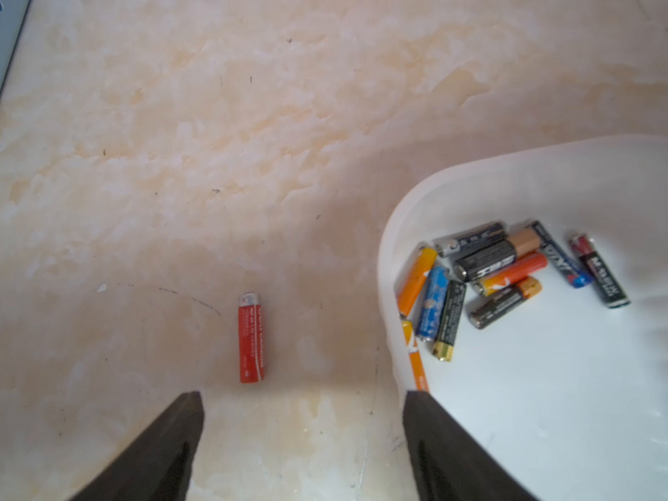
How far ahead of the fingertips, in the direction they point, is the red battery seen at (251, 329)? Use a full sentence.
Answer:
Measured along the approach axis, the fingertips are short of the red battery seen at (251, 329) by 66 millimetres.
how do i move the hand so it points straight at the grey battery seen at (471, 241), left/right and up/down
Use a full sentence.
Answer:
In the wrist camera view, aligning the jaws with the grey battery seen at (471, 241) takes a move of 106 millimetres right and 13 millimetres up.
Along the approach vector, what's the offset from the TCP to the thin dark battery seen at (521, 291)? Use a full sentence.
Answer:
The forward distance from the fingertips along the tool axis to the thin dark battery seen at (521, 291) is 73 millimetres.
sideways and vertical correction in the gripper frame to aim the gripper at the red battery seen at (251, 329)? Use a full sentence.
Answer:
The sideways and vertical offset from the gripper's axis to the red battery seen at (251, 329) is 28 millimetres left and 28 millimetres down.
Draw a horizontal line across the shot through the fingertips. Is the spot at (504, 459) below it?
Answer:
Yes.
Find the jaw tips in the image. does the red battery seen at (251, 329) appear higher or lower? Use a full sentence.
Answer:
In the image, the red battery seen at (251, 329) appears higher than the jaw tips.
